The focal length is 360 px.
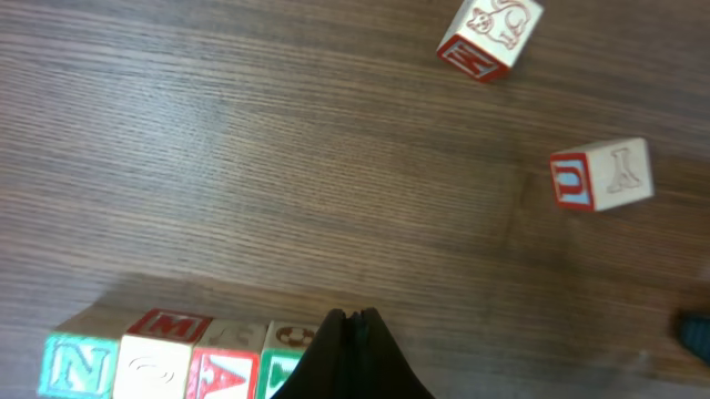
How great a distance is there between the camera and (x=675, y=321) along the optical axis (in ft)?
0.706

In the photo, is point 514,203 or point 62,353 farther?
point 514,203

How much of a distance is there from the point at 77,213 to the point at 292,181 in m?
0.107

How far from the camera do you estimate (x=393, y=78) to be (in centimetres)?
18.5

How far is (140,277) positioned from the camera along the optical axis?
18.2cm

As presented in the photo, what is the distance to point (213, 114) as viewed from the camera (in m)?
0.178

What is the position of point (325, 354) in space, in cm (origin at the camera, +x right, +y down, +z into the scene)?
(-0.6, 2.9, 6.8)

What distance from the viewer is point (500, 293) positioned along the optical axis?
202 millimetres

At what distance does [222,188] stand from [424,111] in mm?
111

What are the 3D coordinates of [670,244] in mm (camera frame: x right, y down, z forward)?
(186, 26, 210)

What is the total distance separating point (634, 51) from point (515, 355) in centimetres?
18.3

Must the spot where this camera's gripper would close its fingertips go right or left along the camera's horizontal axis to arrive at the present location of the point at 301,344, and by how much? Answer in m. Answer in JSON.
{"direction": "left", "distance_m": 0.025}

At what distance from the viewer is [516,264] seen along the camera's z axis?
0.201 metres

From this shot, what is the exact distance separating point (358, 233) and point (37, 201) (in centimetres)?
15.9

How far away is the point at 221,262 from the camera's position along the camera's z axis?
0.607 feet

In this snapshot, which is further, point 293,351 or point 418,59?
point 418,59

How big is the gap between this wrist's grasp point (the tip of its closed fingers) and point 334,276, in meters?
0.097

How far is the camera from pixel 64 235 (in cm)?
17.6

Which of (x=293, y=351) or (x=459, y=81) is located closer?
(x=293, y=351)

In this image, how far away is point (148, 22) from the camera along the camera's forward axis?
171 mm

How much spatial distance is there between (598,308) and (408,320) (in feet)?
0.374

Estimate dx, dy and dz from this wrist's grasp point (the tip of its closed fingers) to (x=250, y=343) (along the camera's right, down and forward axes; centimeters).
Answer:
(-4.8, 3.3, 7.3)

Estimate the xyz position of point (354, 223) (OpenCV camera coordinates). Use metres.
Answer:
(-0.001, 0.012, 0.190)

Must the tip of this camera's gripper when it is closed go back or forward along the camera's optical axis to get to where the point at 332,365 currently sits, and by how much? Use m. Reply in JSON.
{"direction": "back", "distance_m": 0.031}

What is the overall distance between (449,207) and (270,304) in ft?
0.357
